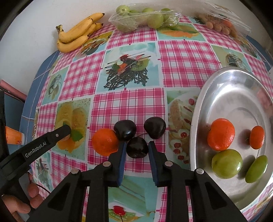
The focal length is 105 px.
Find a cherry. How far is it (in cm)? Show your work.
Position in the image: (137, 147)
Edge pixels: (136, 136), (137, 158)
Size in the image = √((137 - 136)² + (158 - 136)²) = 22 px
True size ≈ 2.6 cm
Depth = focal length · true size / size in the image = 105 · 2.6 / 22 = 12.4 cm
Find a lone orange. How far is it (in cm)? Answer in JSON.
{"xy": [105, 141], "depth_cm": 12.0}
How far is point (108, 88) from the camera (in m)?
0.175
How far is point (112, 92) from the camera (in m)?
0.170
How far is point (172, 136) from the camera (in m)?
0.130
